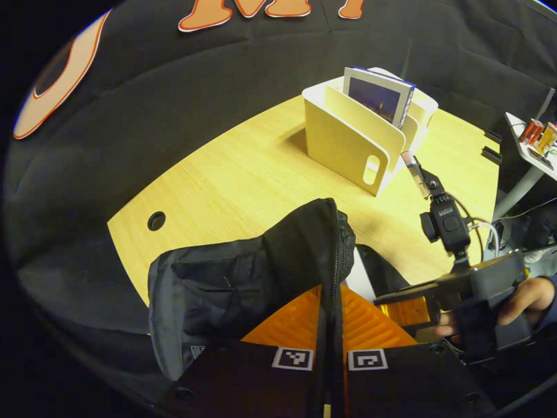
Weighing the wooden table @ (x=248, y=171) against the cream bookshelf @ (x=344, y=141) for camera distance, the nearer is the cream bookshelf.
The depth of the black schoolbag @ (x=221, y=281) is 0.337 meters.
From the viewpoint, the spot at pixel (x=223, y=199) is farther than the spot at pixel (x=319, y=322) by approximately 0.398 meters.
Measured from the camera, the spot at pixel (x=422, y=133) is 0.507 meters away.
